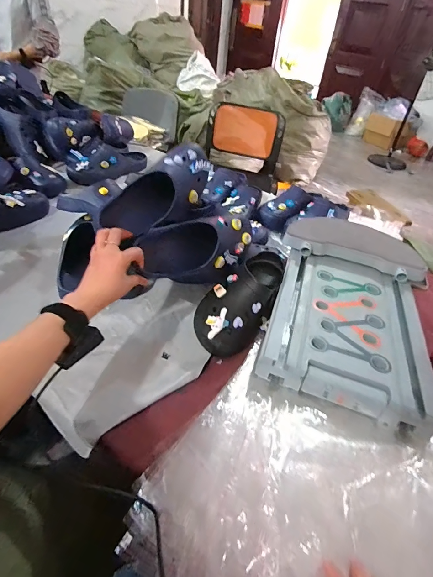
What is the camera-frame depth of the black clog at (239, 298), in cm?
67.6
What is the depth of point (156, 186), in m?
0.576
